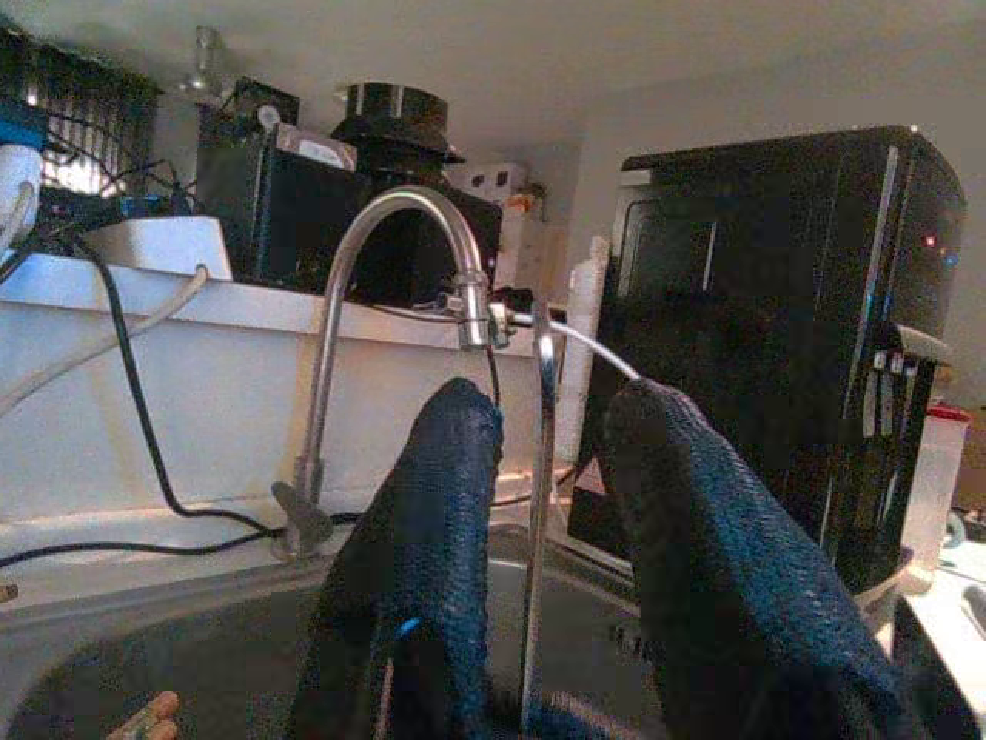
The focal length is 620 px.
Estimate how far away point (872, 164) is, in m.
0.518
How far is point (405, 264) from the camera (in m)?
0.720
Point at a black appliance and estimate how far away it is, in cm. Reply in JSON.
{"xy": [778, 278], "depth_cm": 56.9}
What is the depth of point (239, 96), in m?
0.746
